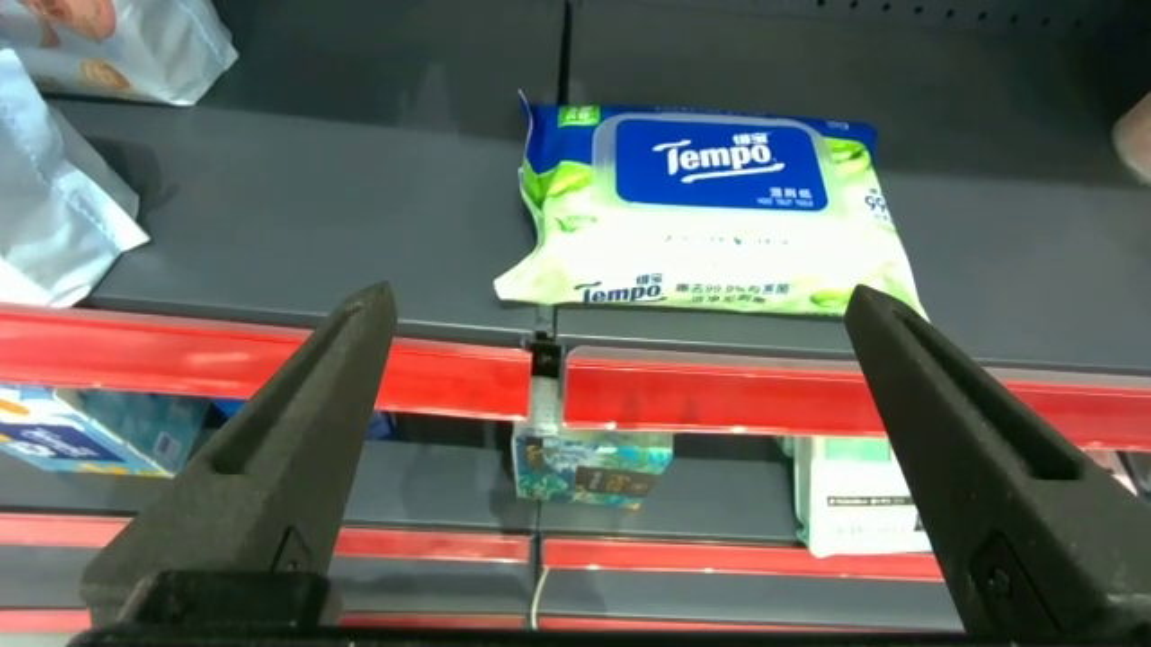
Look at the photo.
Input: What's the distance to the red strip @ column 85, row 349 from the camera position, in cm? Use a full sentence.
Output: The distance from the camera to the red strip @ column 85, row 349 is 27.9 cm.
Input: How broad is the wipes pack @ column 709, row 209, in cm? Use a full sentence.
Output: The wipes pack @ column 709, row 209 measures 10.3 cm across.
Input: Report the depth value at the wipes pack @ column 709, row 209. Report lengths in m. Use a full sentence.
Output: Relative to the camera, the wipes pack @ column 709, row 209 sits at a depth of 0.271 m.
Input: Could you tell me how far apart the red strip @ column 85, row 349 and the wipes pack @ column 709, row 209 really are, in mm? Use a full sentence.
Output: The distance of the red strip @ column 85, row 349 from the wipes pack @ column 709, row 209 is about 300 mm.
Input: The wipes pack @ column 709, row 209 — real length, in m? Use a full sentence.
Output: Judging from the image, the wipes pack @ column 709, row 209 is about 0.175 m long.
